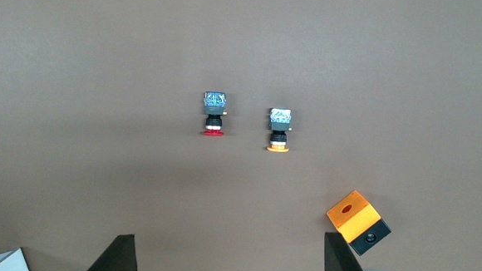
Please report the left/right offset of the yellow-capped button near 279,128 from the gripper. Right: 6.4cm
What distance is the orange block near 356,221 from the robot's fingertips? 43.6cm
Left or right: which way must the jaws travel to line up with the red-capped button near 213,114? Left
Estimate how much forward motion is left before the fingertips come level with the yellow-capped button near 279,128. 40.5cm
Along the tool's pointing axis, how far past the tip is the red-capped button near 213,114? 40.7cm
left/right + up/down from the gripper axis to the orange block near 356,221 Right: 19.2cm, then down: 15.2cm
